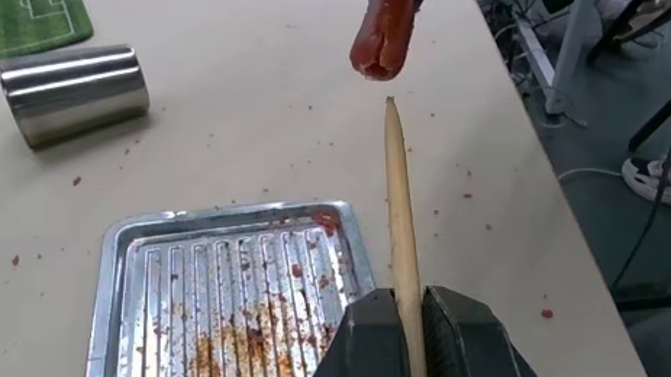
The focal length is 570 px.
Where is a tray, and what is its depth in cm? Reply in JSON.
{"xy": [219, 303], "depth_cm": 28.1}
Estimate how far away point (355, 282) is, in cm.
28.7
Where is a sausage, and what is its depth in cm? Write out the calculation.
Pixel: (380, 44)
Edge pixels: (368, 4), (412, 20)
Size in pixels = sqrt((412 - 368)**2 + (20 - 4)**2) = 47 px
Actual size ~ 1.4 cm
Depth = focal length * actual size / size in pixels = 570 * 1.4 / 47 = 17.0 cm
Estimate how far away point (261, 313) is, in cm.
27.7
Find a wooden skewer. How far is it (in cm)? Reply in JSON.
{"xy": [406, 282], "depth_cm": 9.9}
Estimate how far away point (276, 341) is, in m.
0.266
